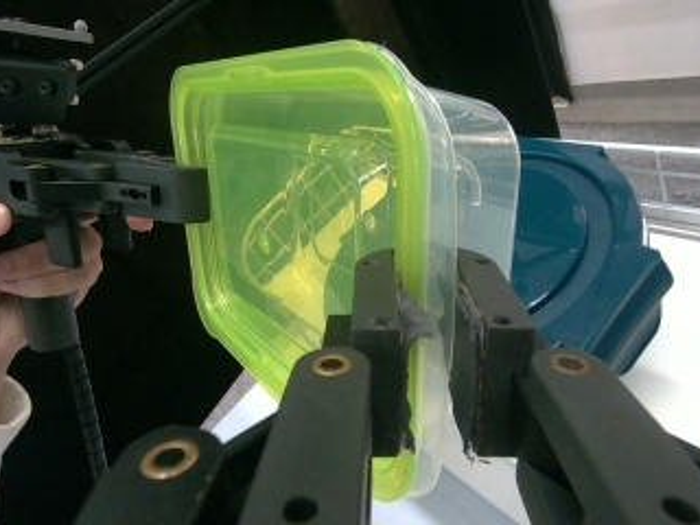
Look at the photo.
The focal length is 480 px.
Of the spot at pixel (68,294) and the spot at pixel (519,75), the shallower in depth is the spot at pixel (68,294).
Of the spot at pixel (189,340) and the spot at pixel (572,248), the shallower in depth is the spot at pixel (572,248).
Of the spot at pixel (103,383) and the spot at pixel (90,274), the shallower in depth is the spot at pixel (90,274).
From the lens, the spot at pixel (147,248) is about 1.24 metres away.
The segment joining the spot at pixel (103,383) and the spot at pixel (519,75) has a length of 1.45 metres.
